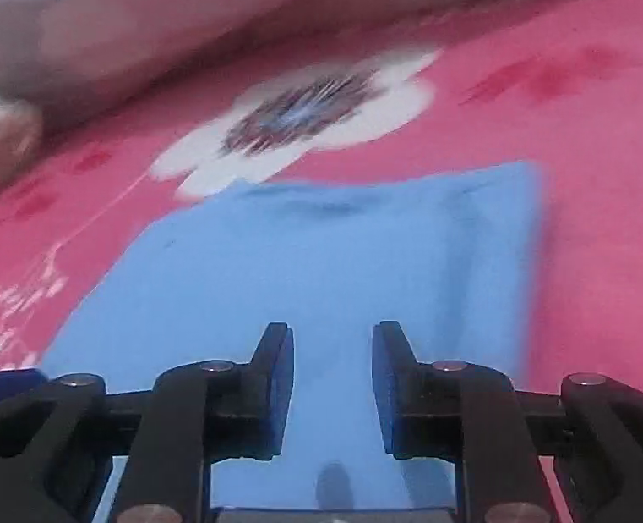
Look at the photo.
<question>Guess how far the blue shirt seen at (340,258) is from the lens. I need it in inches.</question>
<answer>Approx. 11.3 inches</answer>
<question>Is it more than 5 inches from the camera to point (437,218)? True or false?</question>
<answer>True</answer>
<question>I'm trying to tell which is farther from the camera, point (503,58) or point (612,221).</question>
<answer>Point (503,58)</answer>
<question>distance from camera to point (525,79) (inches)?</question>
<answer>Approx. 17.3 inches</answer>
